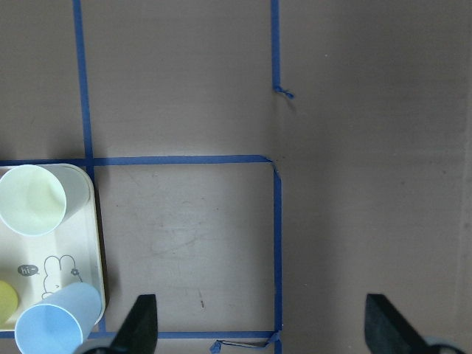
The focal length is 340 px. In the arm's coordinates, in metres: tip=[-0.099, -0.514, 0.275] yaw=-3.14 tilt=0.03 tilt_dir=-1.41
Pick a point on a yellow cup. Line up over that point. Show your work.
Yellow cup: pixel (9, 298)
Spot straight below the gripper: (250, 205)
Offset right in the image ≈ -0.317 m
Offset up in the image ≈ -0.115 m
Image right, in the arm's axes = (cos(yaw), sin(yaw)) = (cos(-3.14), sin(-3.14)) = (-1.000, -0.002)
Image up, in the arm's axes = (-sin(yaw), cos(yaw)) = (0.002, -1.000)
Move = offset right × image right + offset up × image up = -0.317 × (-1.000, -0.002) + (-0.115) × (0.002, -1.000) = (0.317, 0.116) m
Target = tip + move = (-0.099, -0.514) + (0.317, 0.116) = (0.218, -0.398) m
Length of the move = √(0.317² + 0.116²) = 0.338 m
Already lined up (within 0.02 m)? 0.338 ≥ 0.02, so no
